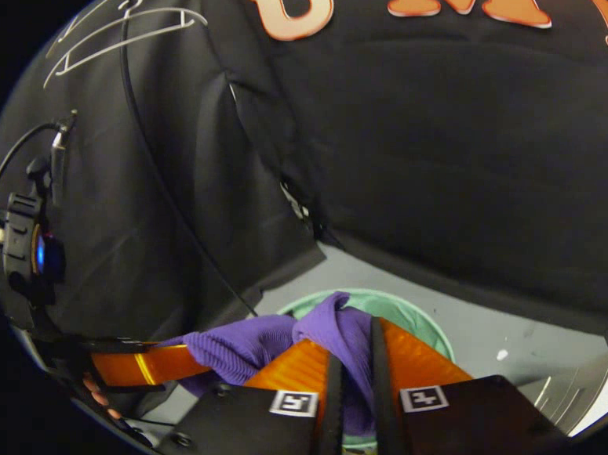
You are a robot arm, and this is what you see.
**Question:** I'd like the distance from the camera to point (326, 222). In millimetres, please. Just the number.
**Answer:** 1123

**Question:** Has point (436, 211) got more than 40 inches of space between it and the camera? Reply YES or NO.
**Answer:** NO

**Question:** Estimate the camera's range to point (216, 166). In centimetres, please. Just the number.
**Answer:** 93.3

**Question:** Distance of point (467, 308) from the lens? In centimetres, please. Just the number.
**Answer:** 80.2

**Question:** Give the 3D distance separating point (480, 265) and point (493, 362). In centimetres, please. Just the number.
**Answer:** 45.5

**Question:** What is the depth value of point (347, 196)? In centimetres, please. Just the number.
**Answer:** 93.5

